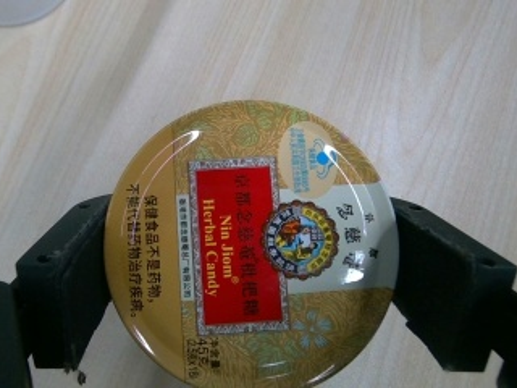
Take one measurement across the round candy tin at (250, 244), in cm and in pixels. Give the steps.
Physical span ≈ 6.4 cm
Opposite edges: (105, 244), (396, 244)
Apparent span = 396 - 105 = 291 px
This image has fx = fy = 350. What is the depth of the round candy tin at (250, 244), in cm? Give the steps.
Distance = focal length × physical span / apparent span = 350 × 6.4 / 291 = 7.7 cm
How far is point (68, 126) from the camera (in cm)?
14.5
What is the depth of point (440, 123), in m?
0.148
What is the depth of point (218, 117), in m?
0.077
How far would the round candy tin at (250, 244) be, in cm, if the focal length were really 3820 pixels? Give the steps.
Distance = focal length × physical span / apparent span = 3820 × 6.4 / 291 = 84.0 cm
